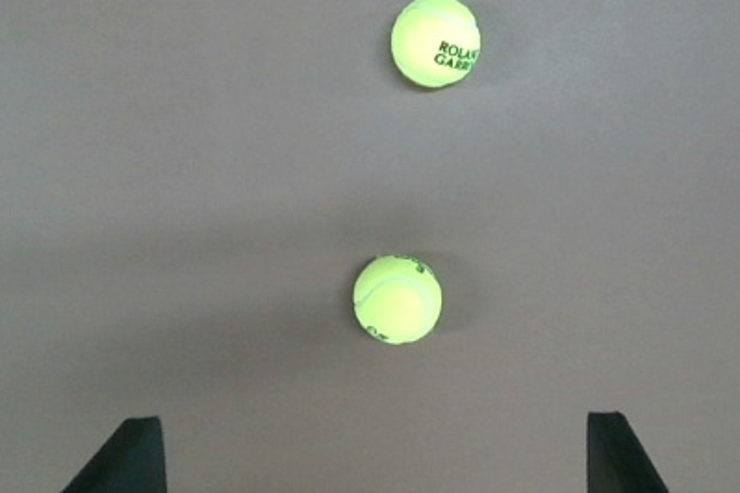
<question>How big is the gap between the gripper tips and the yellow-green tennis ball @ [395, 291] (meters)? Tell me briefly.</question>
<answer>Something like 0.370 metres.</answer>
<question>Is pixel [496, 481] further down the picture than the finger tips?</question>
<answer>Yes.</answer>
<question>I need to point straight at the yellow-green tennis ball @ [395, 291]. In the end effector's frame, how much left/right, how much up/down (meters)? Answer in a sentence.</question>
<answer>The gripper should go 0.006 metres to the left and 0.076 metres down.</answer>
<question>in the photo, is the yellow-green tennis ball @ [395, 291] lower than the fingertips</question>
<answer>No.</answer>
